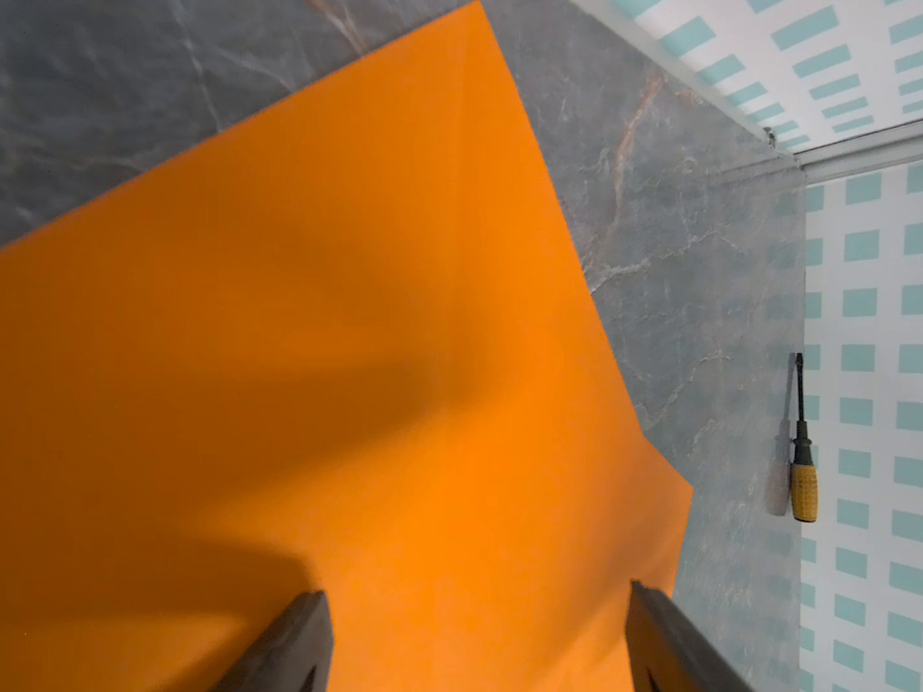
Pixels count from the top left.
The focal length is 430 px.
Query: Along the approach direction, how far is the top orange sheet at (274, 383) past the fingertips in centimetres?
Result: 1.7
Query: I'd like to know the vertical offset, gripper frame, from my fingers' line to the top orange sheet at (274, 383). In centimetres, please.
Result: up 4.6
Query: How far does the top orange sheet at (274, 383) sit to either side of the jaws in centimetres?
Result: left 4.1
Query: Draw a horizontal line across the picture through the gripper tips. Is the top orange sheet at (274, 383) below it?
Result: no
